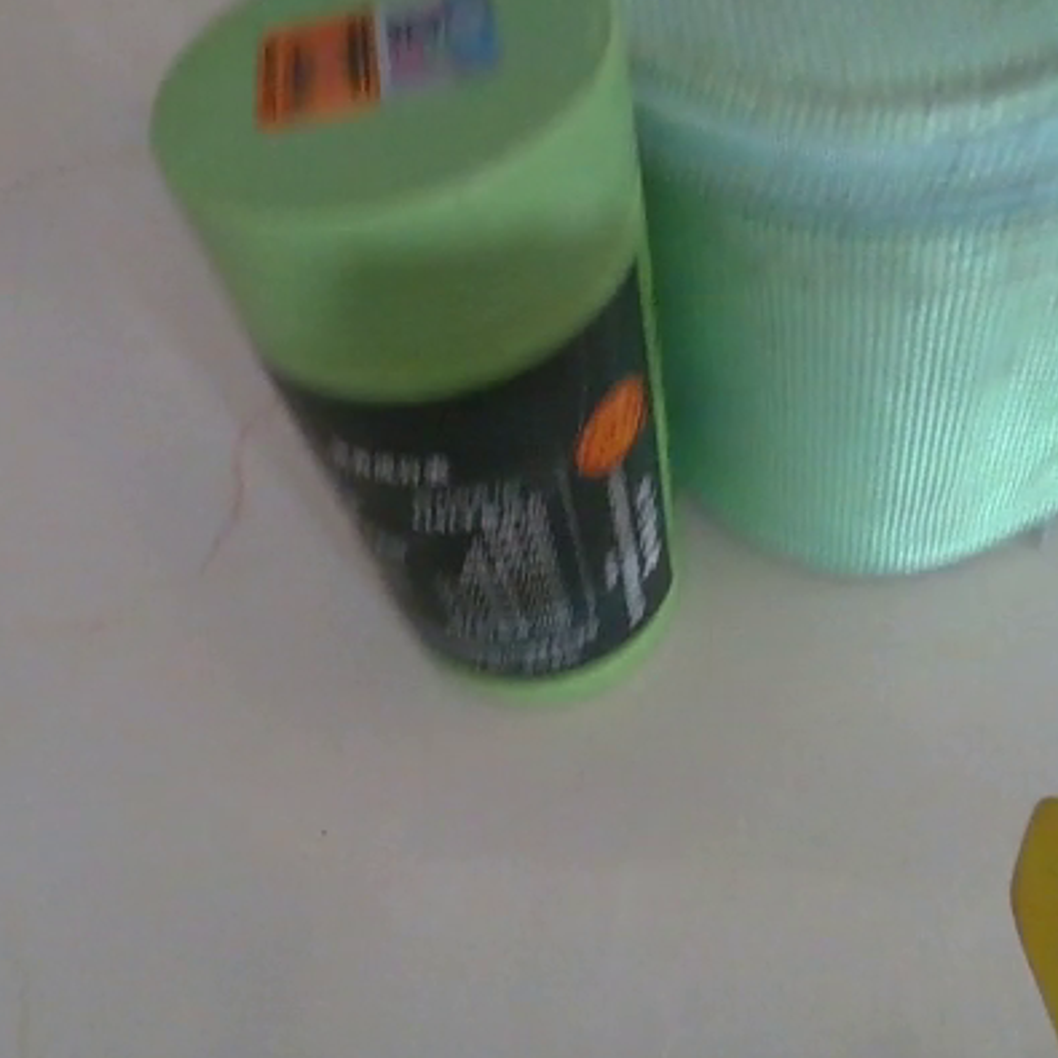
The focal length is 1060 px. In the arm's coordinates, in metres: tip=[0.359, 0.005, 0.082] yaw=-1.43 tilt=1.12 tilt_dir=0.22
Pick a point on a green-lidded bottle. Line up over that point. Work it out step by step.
Green-lidded bottle: pixel (392, 143)
Going straight down, the gripper lands at: (575, 1011)
Error right in the image ≈ -0.001 m
Error up in the image ≈ 0.057 m
Image right, in the arm's axes = (cos(yaw), sin(yaw)) = (cos(-1.43), sin(-1.43)) = (0.140, -0.990)
Image up, in the arm's axes = (-sin(yaw), cos(yaw)) = (0.990, 0.140)
Move = error right · image right + error up · image up = -0.001 · (0.140, -0.990) + 0.057 · (0.990, 0.140) = (0.056, 0.009) m
Target = tip + move = (0.359, 0.005) + (0.056, 0.009) = (0.415, 0.014) m
Distance to move = √(0.056² + 0.009²) = 0.057 m
Lined up before moving (within 0.02 m)? 0.057 ≥ 0.02, so no
